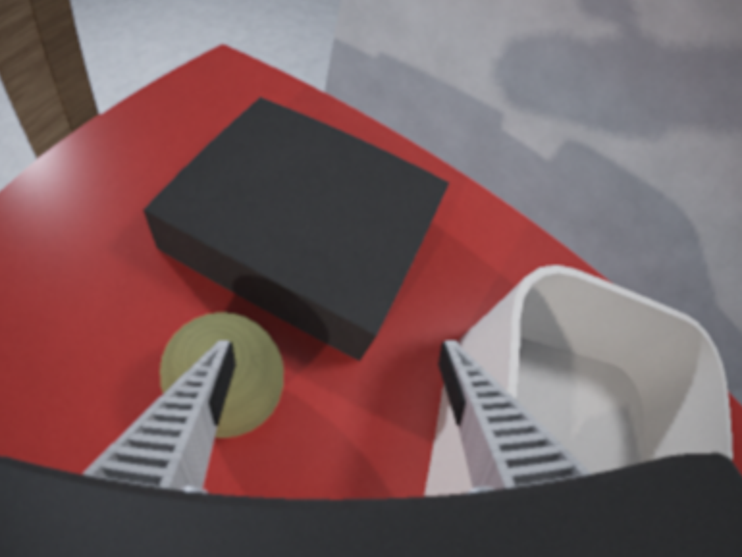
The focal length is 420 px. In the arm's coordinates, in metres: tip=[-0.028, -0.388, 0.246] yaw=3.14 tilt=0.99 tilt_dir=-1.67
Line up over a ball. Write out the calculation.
Ball: pixel (251, 371)
Going straight down, the gripper lands at: (297, 435)
Gap right in the image ≈ -0.027 m
Gap up in the image ≈ 0.021 m
Image right, in the arm's axes = (cos(yaw), sin(yaw)) = (cos(3.14), sin(3.14)) = (-1.000, 0.002)
Image up, in the arm's axes = (-sin(yaw), cos(yaw)) = (-0.002, -1.000)
Move = gap right × image right + gap up × image up = -0.027 × (-1.000, 0.002) + 0.021 × (-0.002, -1.000) = (0.027, -0.021) m
Target = tip + move = (-0.028, -0.388) + (0.027, -0.021) = (-0.001, -0.409) m
Length of the move = √(0.027² + (-0.021)²) = 0.034 m
Lined up before moving (within 0.02 m)? 0.034 ≥ 0.02, so no
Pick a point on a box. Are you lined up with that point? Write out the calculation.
Box: pixel (299, 222)
Going straight down, the gripper lands at: (297, 435)
Gap right in the image ≈ -0.007 m
Gap up in the image ≈ 0.120 m
Image right, in the arm's axes = (cos(yaw), sin(yaw)) = (cos(3.14), sin(3.14)) = (-1.000, 0.002)
Image up, in the arm's axes = (-sin(yaw), cos(yaw)) = (-0.002, -1.000)
Move = gap right × image right + gap up × image up = -0.007 × (-1.000, 0.002) + 0.120 × (-0.002, -1.000) = (0.007, -0.120) m
Target = tip + move = (-0.028, -0.388) + (0.007, -0.120) = (-0.021, -0.508) m
Length of the move = √(0.007² + (-0.120)²) = 0.120 m
Lined up (within 0.02 m)? 0.120 ≥ 0.02, so no
